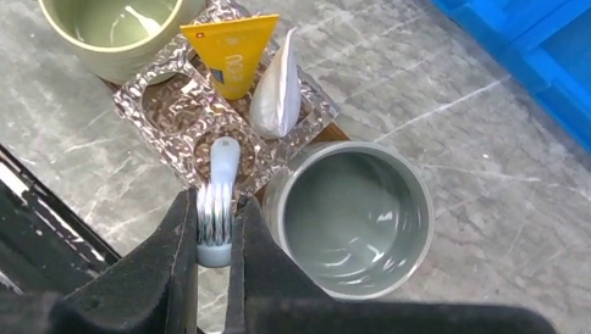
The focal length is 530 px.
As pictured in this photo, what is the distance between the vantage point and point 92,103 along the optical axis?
406 millimetres

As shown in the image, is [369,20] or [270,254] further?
[369,20]

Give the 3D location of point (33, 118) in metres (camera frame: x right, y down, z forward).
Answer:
(-0.209, -0.038, 0.401)

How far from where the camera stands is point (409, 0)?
434mm

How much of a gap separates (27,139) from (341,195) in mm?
249

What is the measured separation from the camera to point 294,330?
1.29 inches

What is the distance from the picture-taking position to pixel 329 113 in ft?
1.03

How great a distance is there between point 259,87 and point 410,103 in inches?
7.22

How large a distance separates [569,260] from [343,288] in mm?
222

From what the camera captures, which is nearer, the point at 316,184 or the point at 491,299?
the point at 316,184

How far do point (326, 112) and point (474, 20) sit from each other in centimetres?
15.3

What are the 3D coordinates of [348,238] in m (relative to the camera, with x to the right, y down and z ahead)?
(0.037, 0.051, 0.390)

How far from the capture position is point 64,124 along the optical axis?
0.40 m

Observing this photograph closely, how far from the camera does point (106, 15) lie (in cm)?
37.9

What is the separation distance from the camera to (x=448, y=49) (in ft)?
1.43

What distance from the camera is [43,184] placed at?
0.40 meters

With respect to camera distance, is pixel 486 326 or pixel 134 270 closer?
pixel 486 326

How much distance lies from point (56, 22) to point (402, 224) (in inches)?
9.85

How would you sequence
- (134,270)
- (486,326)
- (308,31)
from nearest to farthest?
(486,326), (134,270), (308,31)

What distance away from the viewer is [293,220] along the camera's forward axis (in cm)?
37.7

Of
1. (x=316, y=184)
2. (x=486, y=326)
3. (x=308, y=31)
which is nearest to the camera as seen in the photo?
(x=486, y=326)

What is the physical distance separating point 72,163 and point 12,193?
52 millimetres

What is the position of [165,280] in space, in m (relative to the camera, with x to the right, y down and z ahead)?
(-0.021, 0.018, 0.084)
